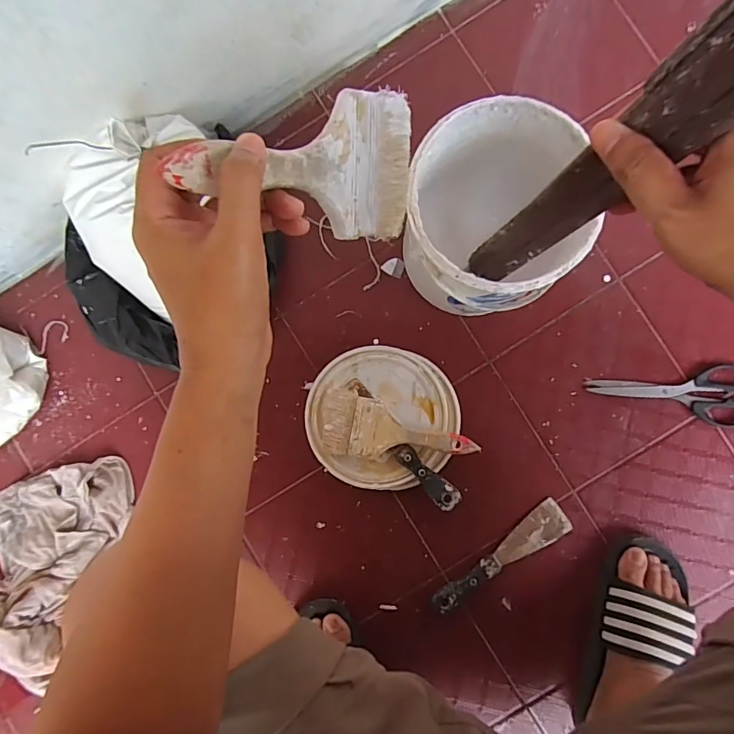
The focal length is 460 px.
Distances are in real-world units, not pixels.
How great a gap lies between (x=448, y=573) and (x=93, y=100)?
68.3 centimetres

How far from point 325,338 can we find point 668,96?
1.517 ft

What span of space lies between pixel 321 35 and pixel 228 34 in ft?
0.427

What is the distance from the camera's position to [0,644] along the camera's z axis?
568mm

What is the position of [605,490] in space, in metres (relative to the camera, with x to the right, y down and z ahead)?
(0.313, 0.162, 0.607)

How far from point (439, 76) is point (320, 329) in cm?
38.6

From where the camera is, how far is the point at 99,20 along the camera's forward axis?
1.354 ft

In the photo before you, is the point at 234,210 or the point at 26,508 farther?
the point at 26,508

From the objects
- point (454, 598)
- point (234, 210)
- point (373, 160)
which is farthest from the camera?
point (454, 598)

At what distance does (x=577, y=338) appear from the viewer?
61.1cm

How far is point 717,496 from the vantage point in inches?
23.56

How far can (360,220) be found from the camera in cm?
34.3

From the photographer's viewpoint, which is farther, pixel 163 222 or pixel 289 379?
pixel 289 379

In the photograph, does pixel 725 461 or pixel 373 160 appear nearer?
pixel 373 160

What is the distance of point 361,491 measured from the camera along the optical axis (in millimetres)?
617

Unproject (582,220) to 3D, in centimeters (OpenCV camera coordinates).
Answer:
(14.6, -9.9, 31.3)

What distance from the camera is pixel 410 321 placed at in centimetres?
62.5

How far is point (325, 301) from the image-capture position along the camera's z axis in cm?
62.7

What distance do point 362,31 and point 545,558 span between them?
0.731 metres

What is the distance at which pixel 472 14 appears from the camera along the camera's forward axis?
642 millimetres

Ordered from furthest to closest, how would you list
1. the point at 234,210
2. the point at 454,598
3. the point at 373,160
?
the point at 454,598 > the point at 373,160 > the point at 234,210

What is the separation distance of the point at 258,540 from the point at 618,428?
0.499 metres

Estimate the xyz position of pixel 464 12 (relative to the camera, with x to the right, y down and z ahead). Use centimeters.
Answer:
(13.6, -49.1, 64.2)
